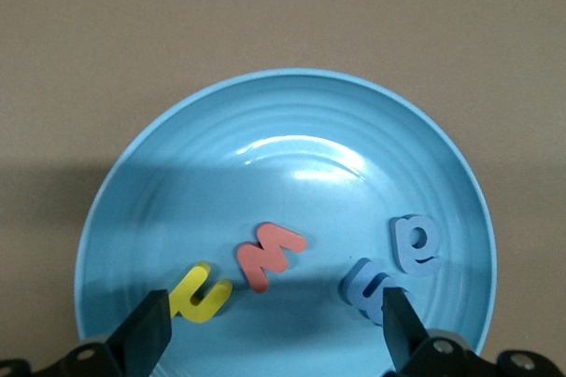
**Question:** Is the yellow letter seen at 196,312 on the gripper's right or left side?
**Answer:** left

**Question:** If the gripper moves 2 cm in the direction it points, is it still short of the yellow letter seen at 196,312, or not?
**Answer:** no

**Question:** Relative to the gripper, where exactly is the sky blue plate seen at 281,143: left/right, above/below, ahead/behind? No need to be exact.
**Answer:** right by 0 cm, up by 7 cm, forward by 3 cm

**Question:** What depth would a depth sensor at the camera report for the red letter seen at 270,254? No need to be exact.
**Answer:** 18 cm

**Question:** Verify: TCP axis passes within 2.7 cm of the red letter seen at 270,254.
**Answer:** yes

